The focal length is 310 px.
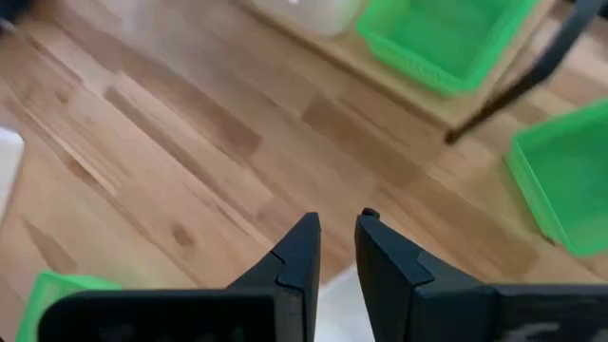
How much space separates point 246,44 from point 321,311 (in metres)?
0.33

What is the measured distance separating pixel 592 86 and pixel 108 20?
609 mm

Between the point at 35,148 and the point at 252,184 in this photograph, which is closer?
the point at 252,184

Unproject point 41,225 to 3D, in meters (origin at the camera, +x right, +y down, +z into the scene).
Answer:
(-0.355, 0.070, 0.403)

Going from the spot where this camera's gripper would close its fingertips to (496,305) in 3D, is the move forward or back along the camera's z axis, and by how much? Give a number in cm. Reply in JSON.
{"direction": "back", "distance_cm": 7.2}

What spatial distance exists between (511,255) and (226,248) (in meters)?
0.30

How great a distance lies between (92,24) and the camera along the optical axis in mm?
442

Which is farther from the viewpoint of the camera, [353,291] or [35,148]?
[35,148]

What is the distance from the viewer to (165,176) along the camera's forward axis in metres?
0.38

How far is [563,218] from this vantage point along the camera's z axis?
0.30 meters

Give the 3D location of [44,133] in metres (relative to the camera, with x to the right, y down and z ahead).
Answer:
(-0.371, -0.054, 0.426)

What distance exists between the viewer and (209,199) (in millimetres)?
369

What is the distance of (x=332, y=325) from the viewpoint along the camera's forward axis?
1.060 ft

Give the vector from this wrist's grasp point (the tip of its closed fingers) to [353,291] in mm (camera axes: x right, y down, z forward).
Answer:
(36, 107, 216)

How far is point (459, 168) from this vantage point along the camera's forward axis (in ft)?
1.08

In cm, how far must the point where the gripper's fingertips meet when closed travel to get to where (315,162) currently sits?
24.8

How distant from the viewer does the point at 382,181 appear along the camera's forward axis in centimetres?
34.0

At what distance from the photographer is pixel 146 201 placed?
0.38m

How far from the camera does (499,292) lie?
37mm

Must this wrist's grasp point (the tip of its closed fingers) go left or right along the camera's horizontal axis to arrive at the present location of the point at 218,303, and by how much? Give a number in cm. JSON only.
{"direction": "left", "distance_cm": 2.1}

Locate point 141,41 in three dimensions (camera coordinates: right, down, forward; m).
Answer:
(-0.233, -0.181, 0.423)

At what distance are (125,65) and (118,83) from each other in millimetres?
27

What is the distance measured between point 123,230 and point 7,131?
0.729ft

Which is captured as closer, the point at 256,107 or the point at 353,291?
the point at 353,291

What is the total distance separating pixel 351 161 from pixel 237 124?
0.480 feet
